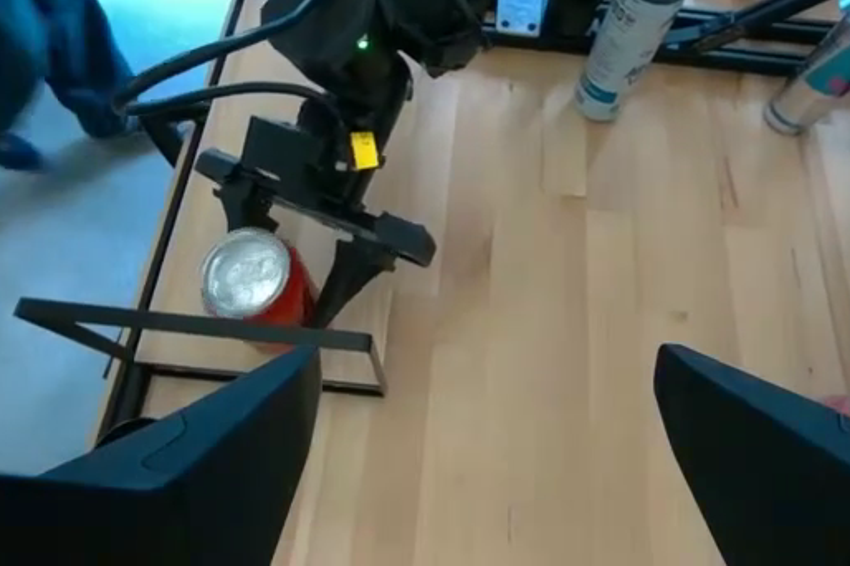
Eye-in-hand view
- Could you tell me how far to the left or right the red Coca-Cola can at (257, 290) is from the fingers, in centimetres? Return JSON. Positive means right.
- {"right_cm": -11.6}
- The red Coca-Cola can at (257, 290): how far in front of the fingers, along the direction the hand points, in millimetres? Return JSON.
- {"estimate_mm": 200}
